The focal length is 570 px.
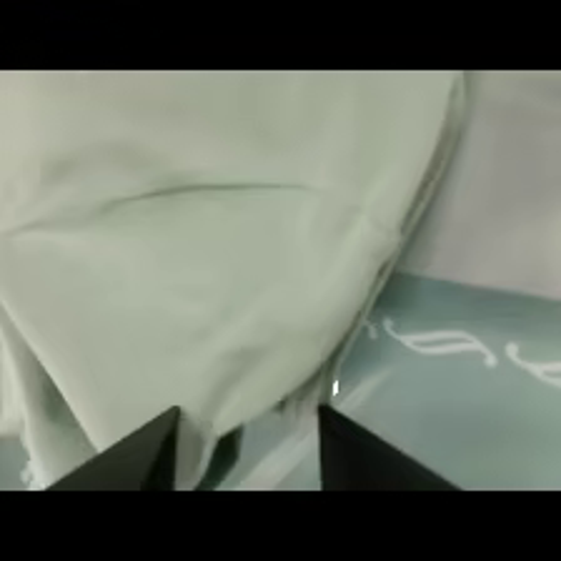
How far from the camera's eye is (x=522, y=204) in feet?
0.447

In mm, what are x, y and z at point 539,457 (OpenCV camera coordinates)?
(82, 40, 160)

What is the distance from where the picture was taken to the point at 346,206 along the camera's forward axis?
0.523ft

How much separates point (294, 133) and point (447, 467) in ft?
0.362

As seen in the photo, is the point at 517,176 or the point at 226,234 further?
the point at 226,234

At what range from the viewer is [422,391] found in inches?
6.77

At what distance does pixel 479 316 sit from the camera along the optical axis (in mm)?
152

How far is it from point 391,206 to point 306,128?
33 millimetres

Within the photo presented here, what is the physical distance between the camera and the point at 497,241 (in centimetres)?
14.4

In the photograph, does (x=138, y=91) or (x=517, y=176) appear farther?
(x=138, y=91)

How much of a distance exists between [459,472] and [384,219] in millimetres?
81

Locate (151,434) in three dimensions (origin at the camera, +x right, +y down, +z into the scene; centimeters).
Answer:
(-2.7, 3.6, 16.7)

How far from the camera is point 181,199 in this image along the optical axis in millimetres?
191

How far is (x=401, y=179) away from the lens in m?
0.148

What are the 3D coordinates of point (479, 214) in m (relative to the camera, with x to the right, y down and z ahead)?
(0.059, -0.025, 0.144)

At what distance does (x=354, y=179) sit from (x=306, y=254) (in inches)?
1.05

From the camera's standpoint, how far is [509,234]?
0.462 ft

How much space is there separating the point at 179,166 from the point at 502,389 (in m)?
0.119

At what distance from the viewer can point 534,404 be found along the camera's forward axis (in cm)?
15.5

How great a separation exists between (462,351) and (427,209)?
0.041 metres
